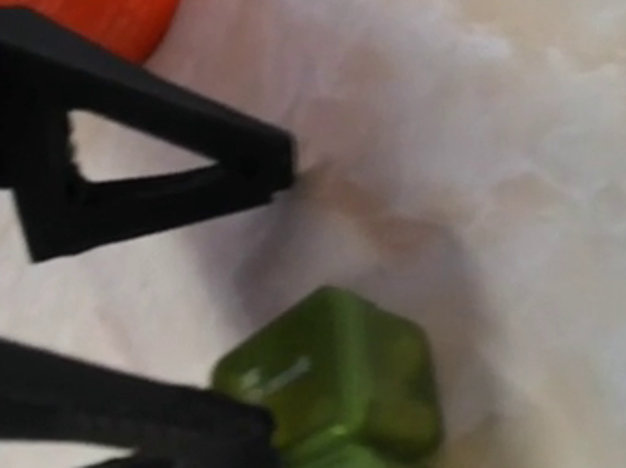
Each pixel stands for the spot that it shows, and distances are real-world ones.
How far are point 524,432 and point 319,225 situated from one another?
0.260ft

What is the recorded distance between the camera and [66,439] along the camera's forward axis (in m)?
0.14

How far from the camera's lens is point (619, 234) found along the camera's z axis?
0.481 ft

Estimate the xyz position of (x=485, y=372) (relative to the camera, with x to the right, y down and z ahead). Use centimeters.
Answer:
(3.0, 2.4, 16.0)

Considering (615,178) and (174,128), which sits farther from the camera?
(174,128)

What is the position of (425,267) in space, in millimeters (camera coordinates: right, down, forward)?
(22, 7, 180)

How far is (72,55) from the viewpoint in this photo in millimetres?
207

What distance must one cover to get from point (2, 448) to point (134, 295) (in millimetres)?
98

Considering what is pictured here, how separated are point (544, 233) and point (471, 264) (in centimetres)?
1.7

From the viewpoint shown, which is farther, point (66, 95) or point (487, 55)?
point (66, 95)

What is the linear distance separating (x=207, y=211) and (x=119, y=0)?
11.7 cm

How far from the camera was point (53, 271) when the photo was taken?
33.5 centimetres

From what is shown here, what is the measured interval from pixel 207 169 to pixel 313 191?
2.8 centimetres

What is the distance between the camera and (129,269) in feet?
0.94

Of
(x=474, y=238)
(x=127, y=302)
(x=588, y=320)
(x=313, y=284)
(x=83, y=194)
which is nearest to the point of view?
(x=588, y=320)

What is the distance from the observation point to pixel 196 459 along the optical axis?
0.487 feet

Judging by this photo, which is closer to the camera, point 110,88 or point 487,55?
point 487,55

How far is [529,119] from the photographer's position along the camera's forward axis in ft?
0.56

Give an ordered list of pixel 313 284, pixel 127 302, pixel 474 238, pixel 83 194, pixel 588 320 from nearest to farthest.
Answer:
pixel 588 320 → pixel 474 238 → pixel 313 284 → pixel 83 194 → pixel 127 302

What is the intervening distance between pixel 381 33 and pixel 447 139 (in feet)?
0.14

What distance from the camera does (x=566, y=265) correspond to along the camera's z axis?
0.15 metres

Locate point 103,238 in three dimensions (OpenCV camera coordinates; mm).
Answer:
(-54, 1, 238)

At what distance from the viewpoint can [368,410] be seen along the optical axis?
14.9 cm
